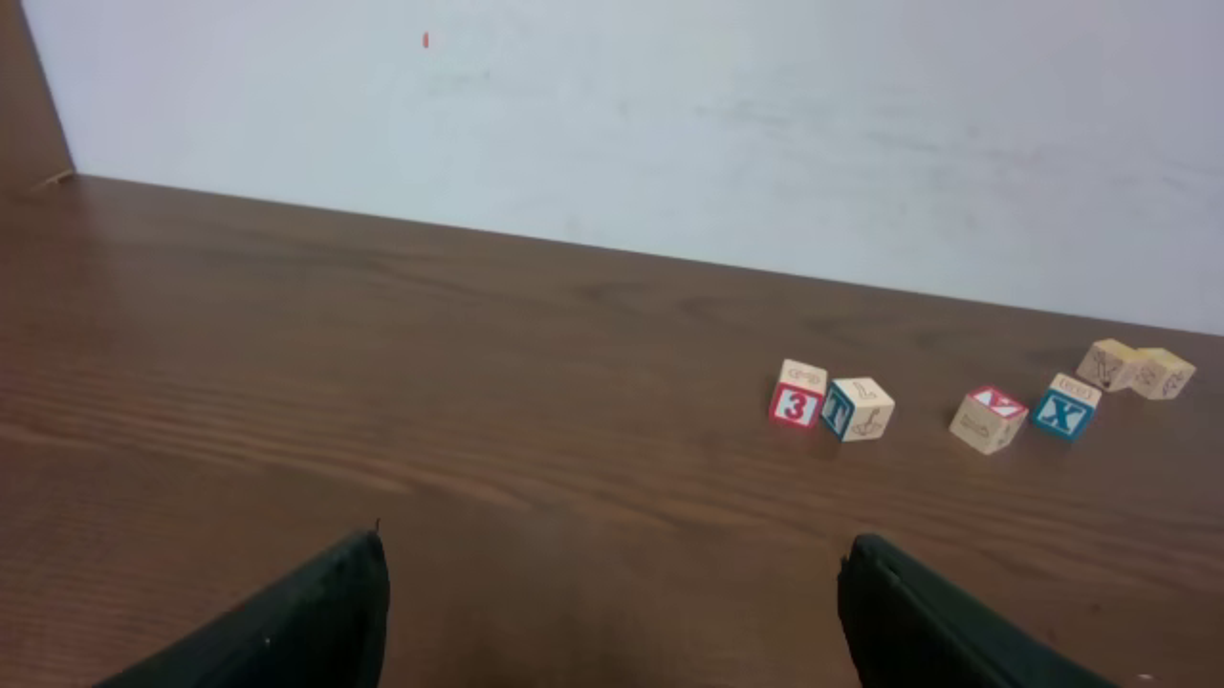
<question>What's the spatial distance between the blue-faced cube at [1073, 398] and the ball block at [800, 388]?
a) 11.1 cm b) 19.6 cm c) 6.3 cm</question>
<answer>b</answer>
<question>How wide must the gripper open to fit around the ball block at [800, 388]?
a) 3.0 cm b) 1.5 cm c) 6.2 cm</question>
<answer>a</answer>
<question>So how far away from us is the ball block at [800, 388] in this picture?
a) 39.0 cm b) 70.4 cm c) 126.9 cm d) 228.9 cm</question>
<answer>a</answer>
